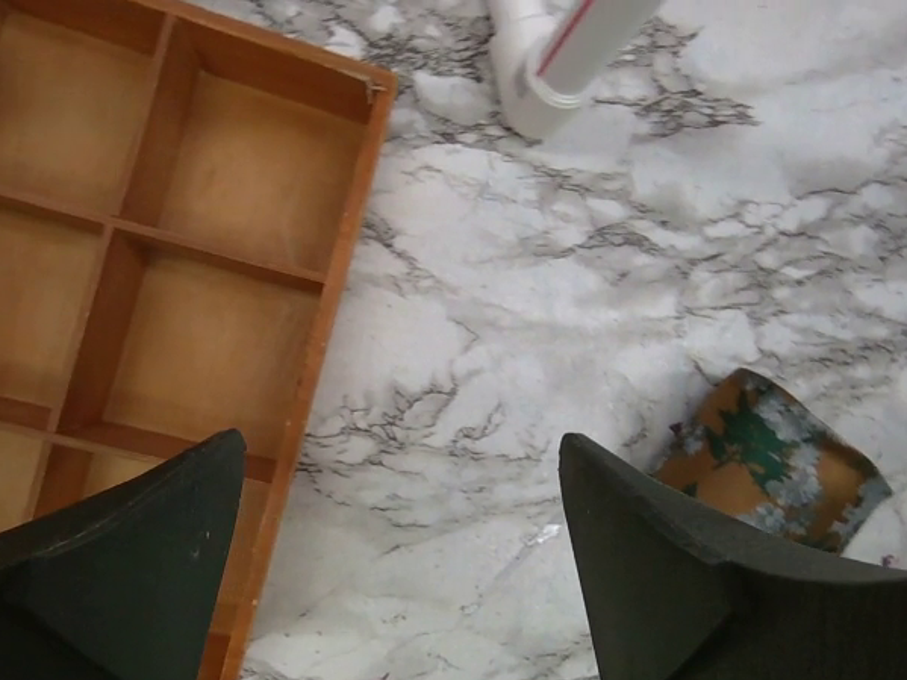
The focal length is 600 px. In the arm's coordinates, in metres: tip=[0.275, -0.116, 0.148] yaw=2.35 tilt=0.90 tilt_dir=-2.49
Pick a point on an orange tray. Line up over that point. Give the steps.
Orange tray: pixel (335, 288)
Going straight down, the gripper lands at: (365, 413)
Gap right in the picture ≈ -0.015 m
Gap up in the picture ≈ 0.052 m
Picture right, in the arm's axes = (cos(yaw), sin(yaw)) = (cos(2.35), sin(2.35)) = (-0.703, 0.711)
Picture up, in the arm's axes = (-sin(yaw), cos(yaw)) = (-0.711, -0.703)
Move = gap right × picture right + gap up × picture up = -0.015 × (-0.703, 0.711) + 0.052 × (-0.711, -0.703) = (-0.026, -0.047) m
New position = tip + move = (0.275, -0.116) + (-0.026, -0.047) = (0.249, -0.163) m
Length of the move = √((-0.026)² + (-0.047)²) = 0.054 m
Lined up already (within 0.02 m)? 0.054 ≥ 0.02, so no
